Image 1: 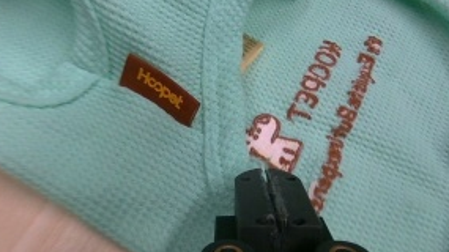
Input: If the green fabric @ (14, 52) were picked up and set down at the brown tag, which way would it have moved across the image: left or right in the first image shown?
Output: Right.
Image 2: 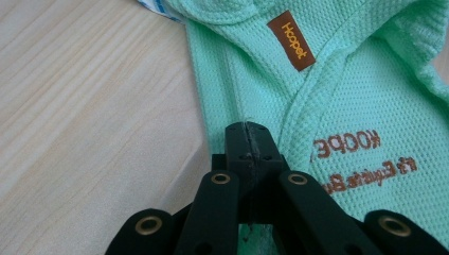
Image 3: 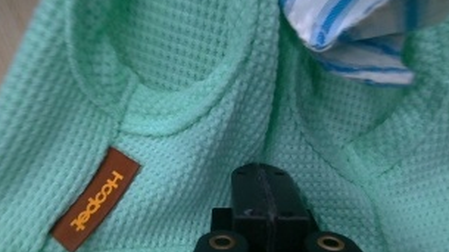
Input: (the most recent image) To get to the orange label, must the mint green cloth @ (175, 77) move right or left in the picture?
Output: Left.
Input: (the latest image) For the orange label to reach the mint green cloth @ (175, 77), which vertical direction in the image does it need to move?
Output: Up.
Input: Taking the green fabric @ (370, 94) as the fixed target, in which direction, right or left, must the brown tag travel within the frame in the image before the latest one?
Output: Right.
